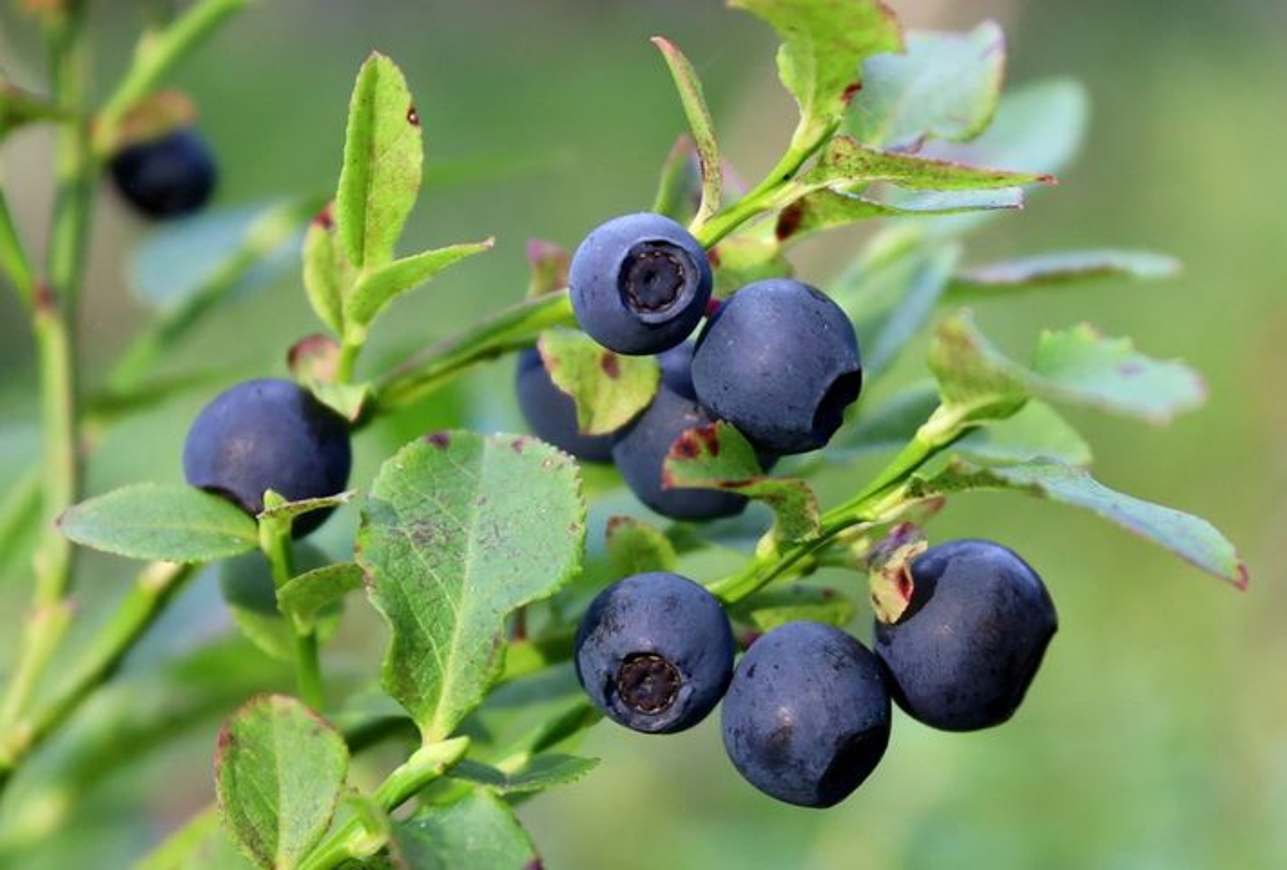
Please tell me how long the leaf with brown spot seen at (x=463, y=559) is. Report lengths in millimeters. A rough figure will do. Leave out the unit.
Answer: 13
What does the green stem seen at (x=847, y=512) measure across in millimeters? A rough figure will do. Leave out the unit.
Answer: 1
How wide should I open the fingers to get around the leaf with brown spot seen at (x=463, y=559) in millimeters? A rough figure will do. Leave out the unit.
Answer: 9
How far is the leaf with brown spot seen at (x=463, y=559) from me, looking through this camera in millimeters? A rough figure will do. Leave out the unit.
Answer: 101
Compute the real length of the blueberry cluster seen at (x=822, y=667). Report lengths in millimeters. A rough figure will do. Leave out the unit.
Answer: 20
